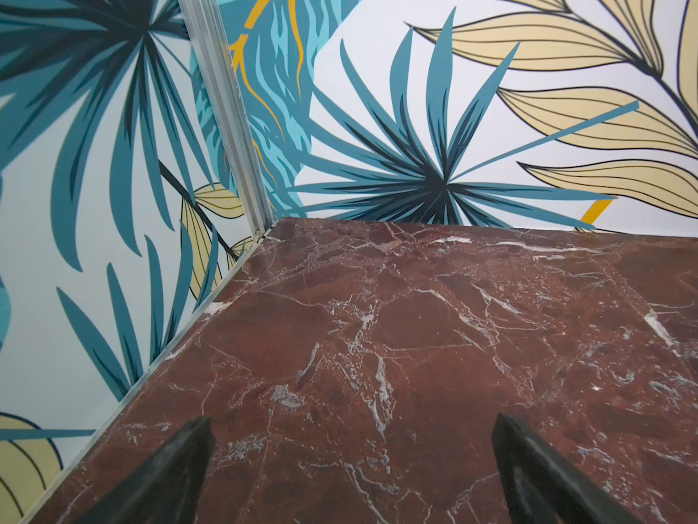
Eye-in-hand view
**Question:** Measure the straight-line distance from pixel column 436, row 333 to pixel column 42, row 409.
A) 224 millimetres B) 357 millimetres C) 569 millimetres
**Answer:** B

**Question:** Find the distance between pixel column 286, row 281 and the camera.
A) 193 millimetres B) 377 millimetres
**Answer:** B

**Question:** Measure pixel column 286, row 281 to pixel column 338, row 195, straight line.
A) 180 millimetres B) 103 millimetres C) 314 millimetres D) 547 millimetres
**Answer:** A

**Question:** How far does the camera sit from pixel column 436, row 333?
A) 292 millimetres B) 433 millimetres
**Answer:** A

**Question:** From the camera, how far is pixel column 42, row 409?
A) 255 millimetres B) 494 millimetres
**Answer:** A

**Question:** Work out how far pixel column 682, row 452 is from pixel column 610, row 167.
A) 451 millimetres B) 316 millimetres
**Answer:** B

